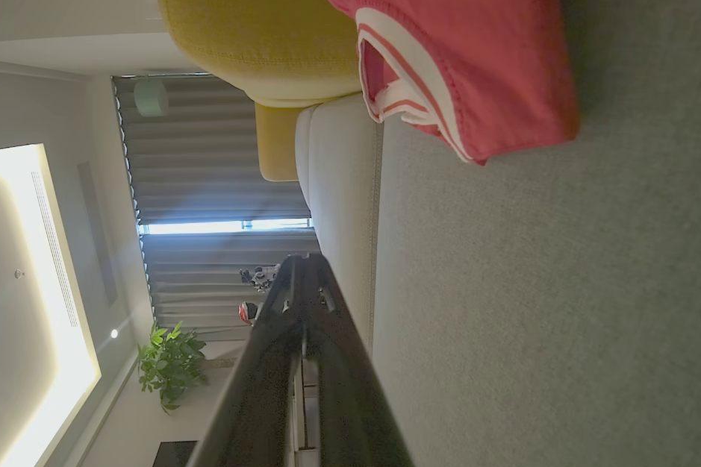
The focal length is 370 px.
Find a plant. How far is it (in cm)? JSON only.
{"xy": [169, 357], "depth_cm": 353.7}
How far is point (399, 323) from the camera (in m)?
0.349
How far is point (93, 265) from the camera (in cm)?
365.4
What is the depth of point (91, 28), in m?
1.681
